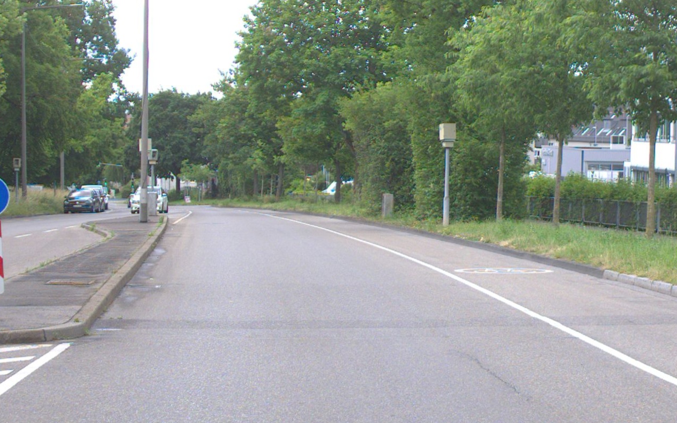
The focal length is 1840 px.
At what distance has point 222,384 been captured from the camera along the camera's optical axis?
46.4 feet

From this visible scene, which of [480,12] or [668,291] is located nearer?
[668,291]

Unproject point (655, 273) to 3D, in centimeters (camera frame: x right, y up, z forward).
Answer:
(449, -87, 2597)

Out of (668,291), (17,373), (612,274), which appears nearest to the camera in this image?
(17,373)

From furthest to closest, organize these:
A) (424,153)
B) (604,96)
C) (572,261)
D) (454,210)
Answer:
(424,153), (454,210), (604,96), (572,261)

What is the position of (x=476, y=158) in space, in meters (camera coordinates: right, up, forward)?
(4.01, 1.54, 53.16)

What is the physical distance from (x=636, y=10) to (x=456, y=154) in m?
22.3

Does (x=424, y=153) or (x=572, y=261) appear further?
(x=424, y=153)

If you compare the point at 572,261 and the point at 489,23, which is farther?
the point at 489,23

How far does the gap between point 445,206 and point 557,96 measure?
14.2 metres

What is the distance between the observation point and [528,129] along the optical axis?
49702 millimetres

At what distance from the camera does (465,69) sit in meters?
48.7

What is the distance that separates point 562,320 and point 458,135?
1226 inches

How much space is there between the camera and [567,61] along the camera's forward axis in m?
40.4

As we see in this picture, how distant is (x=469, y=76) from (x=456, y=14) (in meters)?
5.34

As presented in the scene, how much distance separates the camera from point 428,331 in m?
18.7

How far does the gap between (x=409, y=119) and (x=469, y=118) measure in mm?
10431

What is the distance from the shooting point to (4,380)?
561 inches

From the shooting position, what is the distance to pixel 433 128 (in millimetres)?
55347

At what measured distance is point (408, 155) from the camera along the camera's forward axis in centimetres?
6613

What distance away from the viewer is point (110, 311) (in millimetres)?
20165

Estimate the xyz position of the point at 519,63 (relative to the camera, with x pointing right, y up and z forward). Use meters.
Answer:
(4.13, 3.36, 41.88)

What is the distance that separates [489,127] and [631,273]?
21.8m
